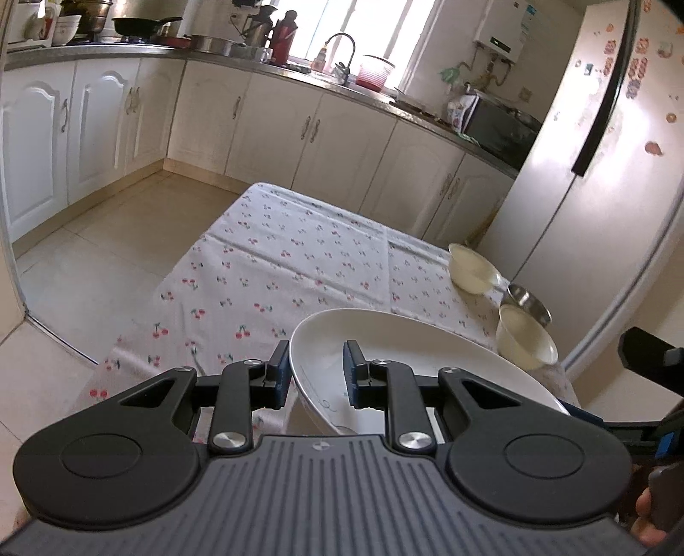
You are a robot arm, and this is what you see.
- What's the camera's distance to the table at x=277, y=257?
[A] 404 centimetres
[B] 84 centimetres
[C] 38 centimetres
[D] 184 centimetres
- C
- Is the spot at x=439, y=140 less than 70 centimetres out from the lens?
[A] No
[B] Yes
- A
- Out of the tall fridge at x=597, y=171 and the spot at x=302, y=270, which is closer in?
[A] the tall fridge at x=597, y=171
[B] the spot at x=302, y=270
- B
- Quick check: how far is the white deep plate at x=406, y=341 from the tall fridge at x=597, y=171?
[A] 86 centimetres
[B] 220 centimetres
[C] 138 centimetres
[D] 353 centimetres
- A
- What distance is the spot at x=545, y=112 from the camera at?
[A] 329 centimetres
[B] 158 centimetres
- B
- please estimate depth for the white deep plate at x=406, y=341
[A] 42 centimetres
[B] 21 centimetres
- B
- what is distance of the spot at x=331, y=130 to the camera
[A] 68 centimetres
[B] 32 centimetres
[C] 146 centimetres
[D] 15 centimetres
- C
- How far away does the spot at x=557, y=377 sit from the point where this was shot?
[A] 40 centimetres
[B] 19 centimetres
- A
